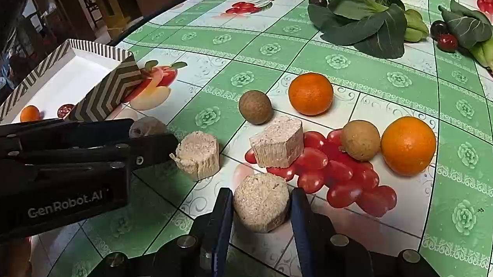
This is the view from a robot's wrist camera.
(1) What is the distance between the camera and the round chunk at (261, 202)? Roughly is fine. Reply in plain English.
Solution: The range from the camera to the round chunk at (261, 202) is 11cm.
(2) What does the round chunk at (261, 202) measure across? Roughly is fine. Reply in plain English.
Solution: The width of the round chunk at (261, 202) is 3cm.
